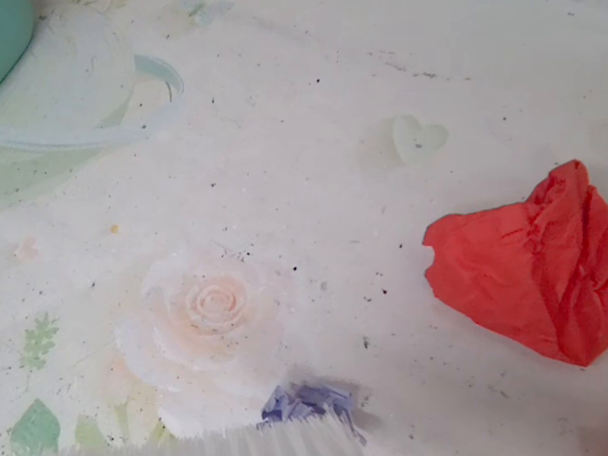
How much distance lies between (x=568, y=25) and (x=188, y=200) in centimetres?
26.0

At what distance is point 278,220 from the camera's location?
14.00 inches

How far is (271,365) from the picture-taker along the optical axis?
30.8 centimetres

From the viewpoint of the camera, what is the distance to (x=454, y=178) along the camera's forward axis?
367 mm

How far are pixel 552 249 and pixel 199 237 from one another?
187 millimetres

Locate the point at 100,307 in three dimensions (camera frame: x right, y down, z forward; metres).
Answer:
(-0.125, 0.046, 0.328)

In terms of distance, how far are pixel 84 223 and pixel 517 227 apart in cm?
25.1

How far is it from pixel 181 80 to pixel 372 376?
24.1cm

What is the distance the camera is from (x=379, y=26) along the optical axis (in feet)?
1.418

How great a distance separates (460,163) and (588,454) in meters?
0.164

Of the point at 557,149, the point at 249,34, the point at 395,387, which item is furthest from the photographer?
the point at 249,34

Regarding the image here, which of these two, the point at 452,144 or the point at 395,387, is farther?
the point at 452,144

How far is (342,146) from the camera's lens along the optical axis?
0.382 meters

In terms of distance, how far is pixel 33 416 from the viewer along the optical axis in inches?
11.54

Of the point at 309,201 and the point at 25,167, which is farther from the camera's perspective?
the point at 25,167

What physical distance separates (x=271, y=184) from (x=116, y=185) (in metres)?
0.104

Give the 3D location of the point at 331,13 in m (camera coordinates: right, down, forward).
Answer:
(0.013, -0.137, 0.443)

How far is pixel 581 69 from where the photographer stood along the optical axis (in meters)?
0.404

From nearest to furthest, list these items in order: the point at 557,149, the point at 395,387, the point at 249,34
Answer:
the point at 395,387, the point at 557,149, the point at 249,34

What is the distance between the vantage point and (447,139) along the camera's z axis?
0.381 meters

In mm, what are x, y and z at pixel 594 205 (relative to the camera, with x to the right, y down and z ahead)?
(130, -6, 302)

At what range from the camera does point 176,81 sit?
0.419m

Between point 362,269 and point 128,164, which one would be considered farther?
point 128,164
